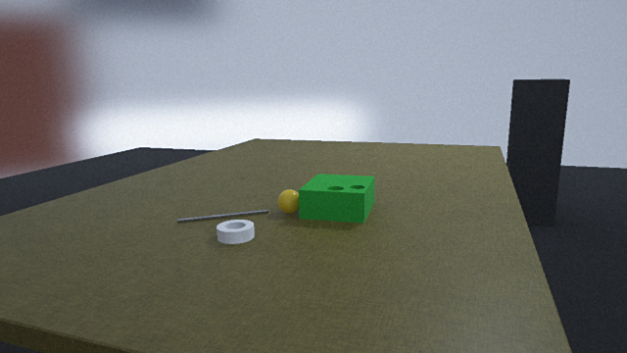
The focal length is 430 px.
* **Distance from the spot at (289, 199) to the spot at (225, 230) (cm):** 15.1 cm
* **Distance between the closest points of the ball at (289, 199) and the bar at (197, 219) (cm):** 2.1 cm
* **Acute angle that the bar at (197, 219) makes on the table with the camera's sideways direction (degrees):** 16°
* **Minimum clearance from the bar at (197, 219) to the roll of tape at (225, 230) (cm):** 6.9 cm
